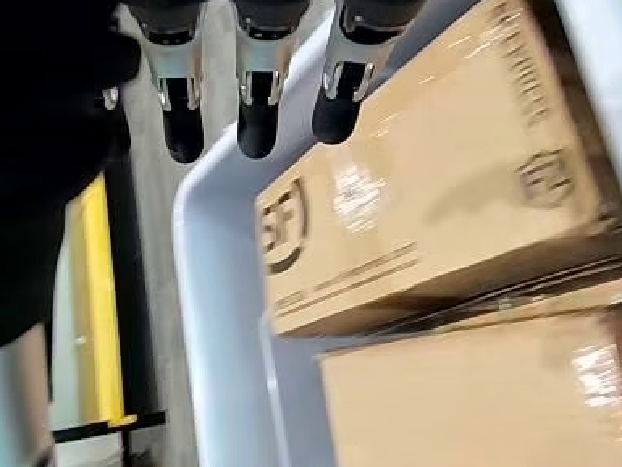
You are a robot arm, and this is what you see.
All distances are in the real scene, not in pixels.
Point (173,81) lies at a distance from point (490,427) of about 0.249 m.
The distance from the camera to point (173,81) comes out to 0.136 m.
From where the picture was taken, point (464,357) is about 0.303 m away.
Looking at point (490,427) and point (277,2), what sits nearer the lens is point (277,2).
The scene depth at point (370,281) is 0.315 m.
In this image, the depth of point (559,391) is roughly 0.264 m.
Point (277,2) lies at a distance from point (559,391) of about 0.247 m.
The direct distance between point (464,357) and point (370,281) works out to 0.065 m.
